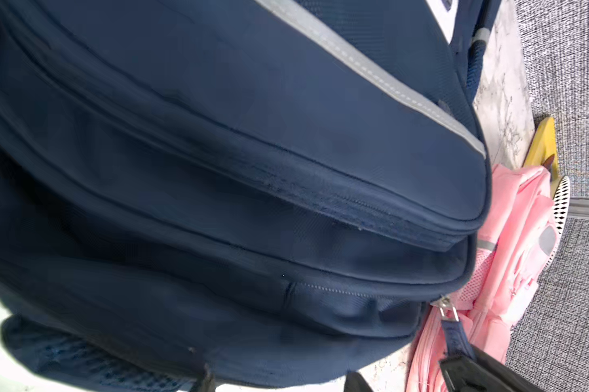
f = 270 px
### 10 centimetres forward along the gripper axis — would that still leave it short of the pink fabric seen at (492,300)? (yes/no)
yes

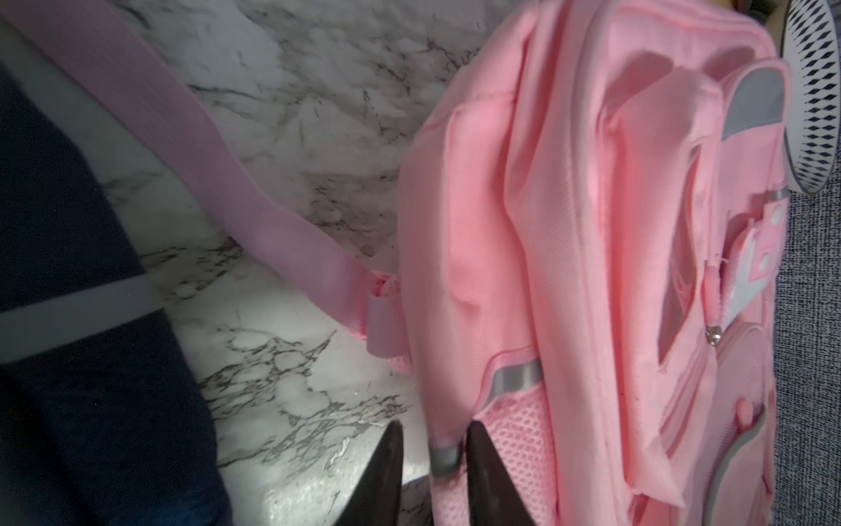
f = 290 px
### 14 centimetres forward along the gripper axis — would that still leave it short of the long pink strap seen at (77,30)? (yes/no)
no

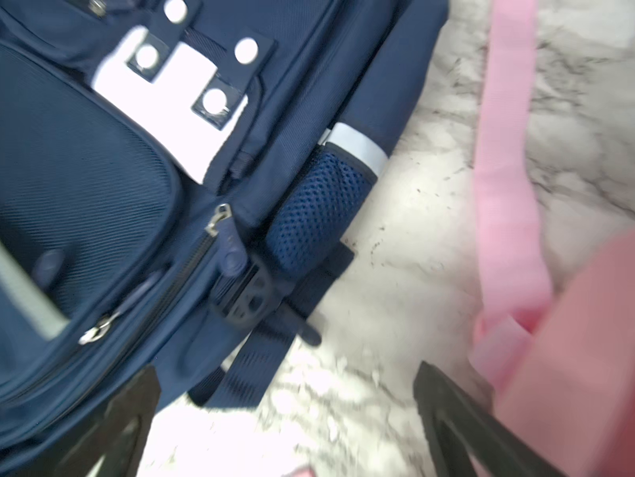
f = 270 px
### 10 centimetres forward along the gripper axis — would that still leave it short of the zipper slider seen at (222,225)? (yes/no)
no

